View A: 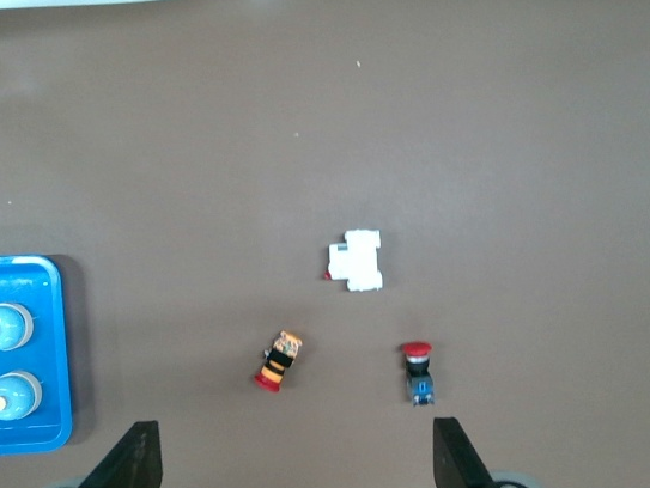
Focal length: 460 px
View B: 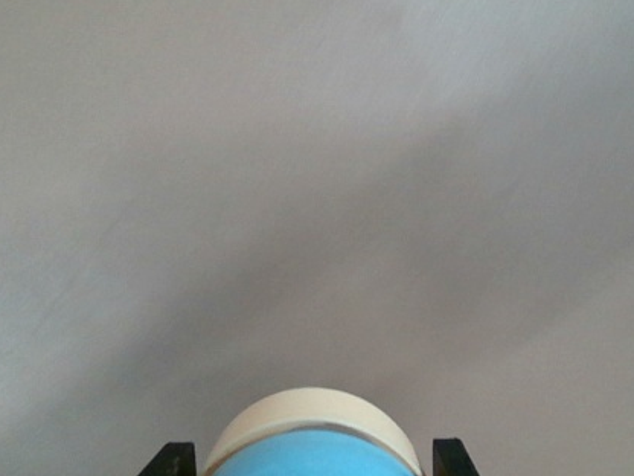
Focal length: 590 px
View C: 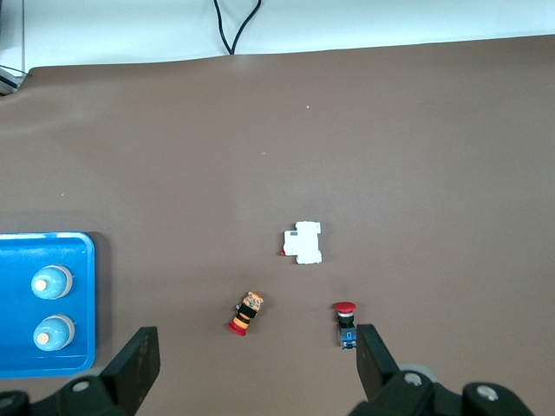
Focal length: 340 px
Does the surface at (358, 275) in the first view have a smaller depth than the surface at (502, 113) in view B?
no

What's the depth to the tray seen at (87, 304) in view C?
60.9 cm

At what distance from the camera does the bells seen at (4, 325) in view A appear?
59.4 cm

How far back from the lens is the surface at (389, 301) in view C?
64.4 cm

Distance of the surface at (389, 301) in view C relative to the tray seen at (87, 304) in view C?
56.5 cm

